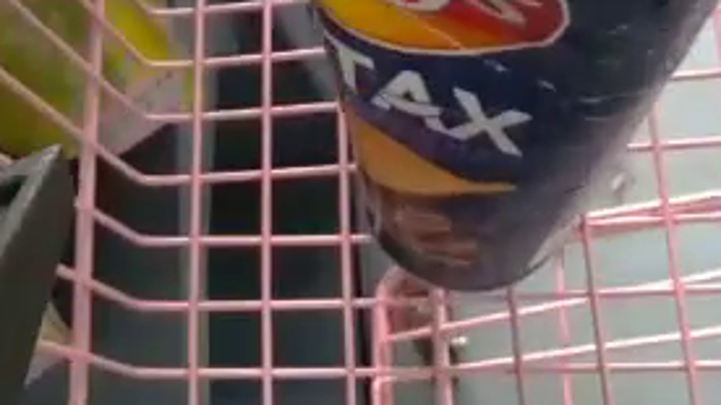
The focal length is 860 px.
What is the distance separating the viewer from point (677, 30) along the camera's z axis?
12.5 cm

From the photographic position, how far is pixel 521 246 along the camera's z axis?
22.1 cm

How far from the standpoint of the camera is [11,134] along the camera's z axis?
375 millimetres

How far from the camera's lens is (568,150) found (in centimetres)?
16.0

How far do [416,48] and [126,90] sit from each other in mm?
255

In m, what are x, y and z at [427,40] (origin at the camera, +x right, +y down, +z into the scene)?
(0.010, -0.024, 0.129)

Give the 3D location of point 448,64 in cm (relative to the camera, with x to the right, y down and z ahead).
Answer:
(1.3, -2.1, 13.3)

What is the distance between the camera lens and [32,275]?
107 mm

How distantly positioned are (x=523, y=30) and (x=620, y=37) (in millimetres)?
13

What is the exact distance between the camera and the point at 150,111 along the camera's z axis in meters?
0.38

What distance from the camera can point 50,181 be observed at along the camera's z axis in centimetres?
11.2

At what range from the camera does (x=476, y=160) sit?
0.17 metres

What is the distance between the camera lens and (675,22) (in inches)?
4.72

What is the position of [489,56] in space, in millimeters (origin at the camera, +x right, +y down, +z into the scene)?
(19, -21, 126)

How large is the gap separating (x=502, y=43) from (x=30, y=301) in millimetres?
72
